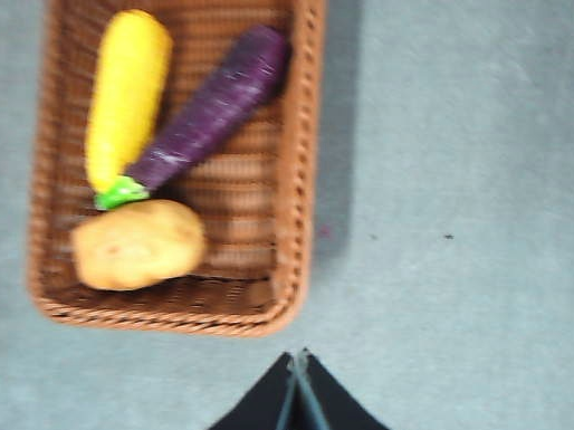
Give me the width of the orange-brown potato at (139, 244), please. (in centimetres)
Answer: 5.5 centimetres.
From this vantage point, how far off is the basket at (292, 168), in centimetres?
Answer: 32.3 centimetres.
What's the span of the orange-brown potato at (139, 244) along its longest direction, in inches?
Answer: 3.6 inches.
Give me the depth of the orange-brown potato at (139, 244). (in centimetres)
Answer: 32.3 centimetres.
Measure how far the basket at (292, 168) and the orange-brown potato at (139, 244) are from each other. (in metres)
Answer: 0.109 metres.
